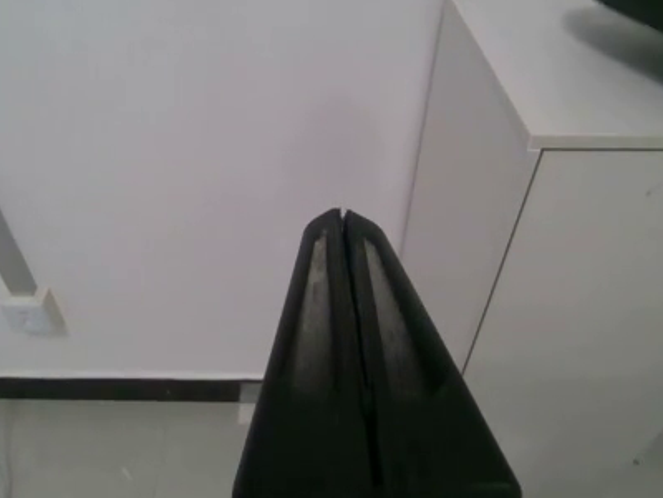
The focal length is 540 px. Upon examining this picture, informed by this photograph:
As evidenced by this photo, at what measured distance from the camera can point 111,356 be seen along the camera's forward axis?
86.1 cm

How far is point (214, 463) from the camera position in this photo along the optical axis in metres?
0.876

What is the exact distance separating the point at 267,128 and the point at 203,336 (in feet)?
1.248

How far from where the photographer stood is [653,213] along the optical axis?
0.372 meters

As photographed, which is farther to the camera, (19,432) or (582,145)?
(19,432)

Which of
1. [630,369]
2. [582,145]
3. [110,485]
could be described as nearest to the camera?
[582,145]

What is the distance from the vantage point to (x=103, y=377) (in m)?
0.894

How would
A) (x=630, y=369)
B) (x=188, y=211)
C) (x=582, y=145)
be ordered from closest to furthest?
(x=582, y=145) < (x=630, y=369) < (x=188, y=211)

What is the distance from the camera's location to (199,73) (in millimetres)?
558

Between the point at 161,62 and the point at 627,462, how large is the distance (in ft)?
2.267

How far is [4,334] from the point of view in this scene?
31.91 inches

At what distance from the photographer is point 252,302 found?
0.795m

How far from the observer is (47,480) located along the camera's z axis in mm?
837

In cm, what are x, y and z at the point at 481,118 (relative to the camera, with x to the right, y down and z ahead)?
(11.0, -9.6, 40.9)

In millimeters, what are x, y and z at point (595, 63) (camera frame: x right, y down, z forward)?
(188, -132, 398)

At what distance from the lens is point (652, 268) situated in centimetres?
41.0

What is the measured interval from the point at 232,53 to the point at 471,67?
0.812ft

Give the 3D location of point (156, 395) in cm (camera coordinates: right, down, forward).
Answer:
(-30.6, 25.6, 92.2)

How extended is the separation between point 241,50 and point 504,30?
0.255m

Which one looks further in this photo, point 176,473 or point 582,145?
point 176,473

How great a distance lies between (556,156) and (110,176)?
500 millimetres

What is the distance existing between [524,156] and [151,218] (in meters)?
0.488
